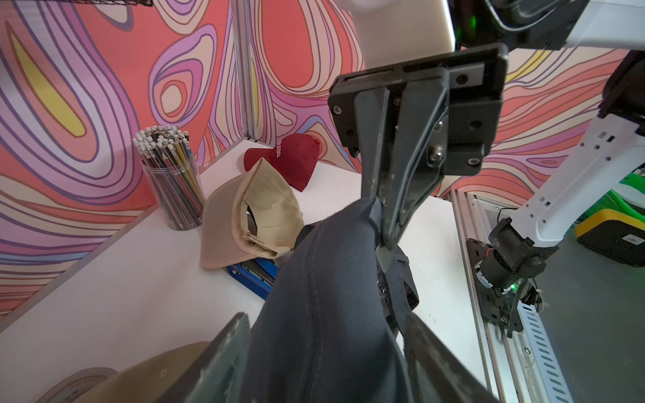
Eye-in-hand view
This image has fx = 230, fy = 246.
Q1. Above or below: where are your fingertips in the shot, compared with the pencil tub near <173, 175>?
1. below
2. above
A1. 1.

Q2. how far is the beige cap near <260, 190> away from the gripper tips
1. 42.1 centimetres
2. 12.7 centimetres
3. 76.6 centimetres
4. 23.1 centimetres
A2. 1.

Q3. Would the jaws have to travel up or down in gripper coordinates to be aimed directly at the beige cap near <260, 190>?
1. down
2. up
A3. 1.

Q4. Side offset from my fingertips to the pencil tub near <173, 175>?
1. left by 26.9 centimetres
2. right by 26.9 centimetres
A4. 1.

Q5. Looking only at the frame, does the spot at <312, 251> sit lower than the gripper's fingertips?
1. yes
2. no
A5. 2.

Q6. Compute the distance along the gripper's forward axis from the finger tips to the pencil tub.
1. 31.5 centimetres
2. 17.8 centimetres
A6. 1.

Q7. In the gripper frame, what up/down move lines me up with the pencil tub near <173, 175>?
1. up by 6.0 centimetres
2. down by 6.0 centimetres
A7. 2.

